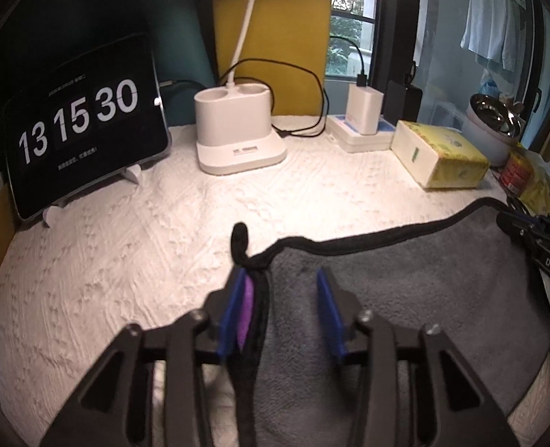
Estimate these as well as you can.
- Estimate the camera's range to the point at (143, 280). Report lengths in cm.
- 14.3 centimetres
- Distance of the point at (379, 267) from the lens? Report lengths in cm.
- 14.3 centimetres
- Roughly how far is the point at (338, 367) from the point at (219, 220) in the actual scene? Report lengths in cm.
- 14.3 centimetres
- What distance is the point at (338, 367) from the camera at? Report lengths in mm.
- 99 millimetres
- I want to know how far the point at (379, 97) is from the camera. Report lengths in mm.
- 219 millimetres
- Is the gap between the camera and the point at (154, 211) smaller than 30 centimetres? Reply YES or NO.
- YES
